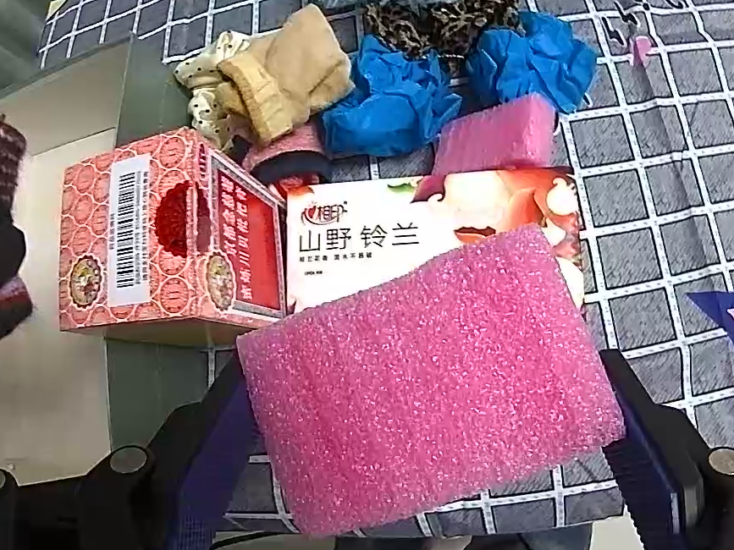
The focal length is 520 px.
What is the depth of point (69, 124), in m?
0.356
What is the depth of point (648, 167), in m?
0.318
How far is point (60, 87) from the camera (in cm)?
30.8
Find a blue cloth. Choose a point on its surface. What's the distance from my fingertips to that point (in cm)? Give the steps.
Where the fingertips would meet: at (432, 361), depth ≈ 12.9 cm
Blue cloth: at (401, 103), depth ≈ 30.5 cm
Ahead = object depth − fingertip depth = 30.5 − 12.9 = 17.6 cm
Right of the fingertips ≈ -1.7 cm
Down from the fingertips ≈ -10.4 cm
Total distance = √(ahead² + right² + down²) = √(17.6² + (-1.7)² + (-10.4)²) = 20.5 cm
